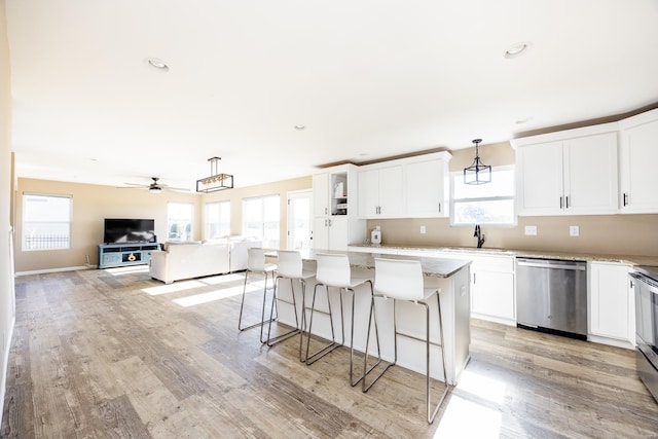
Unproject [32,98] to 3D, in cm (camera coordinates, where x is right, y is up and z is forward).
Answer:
(-289, 118, 266)

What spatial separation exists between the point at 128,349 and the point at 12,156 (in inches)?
152

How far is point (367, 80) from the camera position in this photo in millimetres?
2359

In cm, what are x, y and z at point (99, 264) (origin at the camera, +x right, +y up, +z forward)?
(-632, -124, 751)

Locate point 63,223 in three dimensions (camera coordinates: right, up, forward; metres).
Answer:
(-7.19, -0.11, 7.39)

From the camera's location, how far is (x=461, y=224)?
4.31 m

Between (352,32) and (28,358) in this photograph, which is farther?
(28,358)

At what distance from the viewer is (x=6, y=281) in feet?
8.62

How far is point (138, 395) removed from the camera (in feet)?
6.70

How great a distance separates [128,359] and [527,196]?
15.9ft

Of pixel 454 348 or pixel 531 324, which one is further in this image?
pixel 531 324

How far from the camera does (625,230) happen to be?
10.5ft

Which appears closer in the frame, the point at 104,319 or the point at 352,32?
the point at 352,32

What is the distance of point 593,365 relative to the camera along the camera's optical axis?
248cm

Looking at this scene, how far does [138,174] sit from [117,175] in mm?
567

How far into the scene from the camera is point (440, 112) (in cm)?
302

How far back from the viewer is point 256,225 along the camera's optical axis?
8094mm

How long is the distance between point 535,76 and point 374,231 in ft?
10.8

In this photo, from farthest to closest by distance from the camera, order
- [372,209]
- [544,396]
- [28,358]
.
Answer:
[372,209] > [28,358] > [544,396]

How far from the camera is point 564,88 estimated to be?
98.1 inches

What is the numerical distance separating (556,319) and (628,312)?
0.59 m

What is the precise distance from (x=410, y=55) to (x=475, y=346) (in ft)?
9.29

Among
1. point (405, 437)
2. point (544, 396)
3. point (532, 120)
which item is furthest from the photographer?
point (532, 120)
